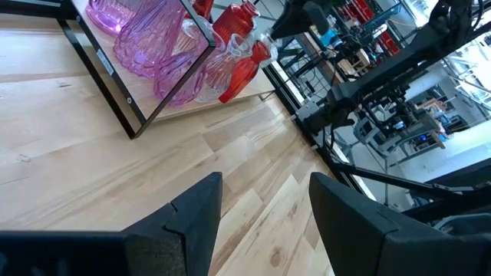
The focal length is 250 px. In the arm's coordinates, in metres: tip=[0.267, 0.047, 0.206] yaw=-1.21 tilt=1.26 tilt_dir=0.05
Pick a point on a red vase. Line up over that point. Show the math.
Red vase: pixel (246, 69)
Spot straight below the gripper: below the image
Error right in the image ≈ 0.069 m
Error up in the image ≈ 0.302 m
Image right, in the arm's axes = (cos(yaw), sin(yaw)) = (cos(-1.21), sin(-1.21)) = (0.353, -0.936)
Image up, in the arm's axes = (-sin(yaw), cos(yaw)) = (0.936, 0.353)
Move = error right · image right + error up · image up = 0.069 · (0.353, -0.936) + 0.302 · (0.936, 0.353) = (0.307, 0.042) m
Target = tip + move = (0.267, 0.047) + (0.307, 0.042) = (0.574, 0.089) m
Length of the move = √(0.307² + 0.042²) = 0.310 m
Lined up before moving (within 0.02 m)? 0.310 ≥ 0.02, so no
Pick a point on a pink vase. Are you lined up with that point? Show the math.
Pink vase: pixel (147, 37)
Spot straight below the gripper: below the image
Error right in the image ≈ -0.074 m
Error up in the image ≈ 0.238 m
Image right, in the arm's axes = (cos(yaw), sin(yaw)) = (cos(-1.21), sin(-1.21)) = (0.353, -0.936)
Image up, in the arm's axes = (-sin(yaw), cos(yaw)) = (0.936, 0.353)
Move = error right · image right + error up · image up = -0.074 · (0.353, -0.936) + 0.238 · (0.936, 0.353) = (0.197, 0.153) m
Target = tip + move = (0.267, 0.047) + (0.197, 0.153) = (0.464, 0.200) m
Length of the move = √(0.197² + 0.153²) = 0.249 m
Lined up (within 0.02 m)? 0.249 ≥ 0.02, so no
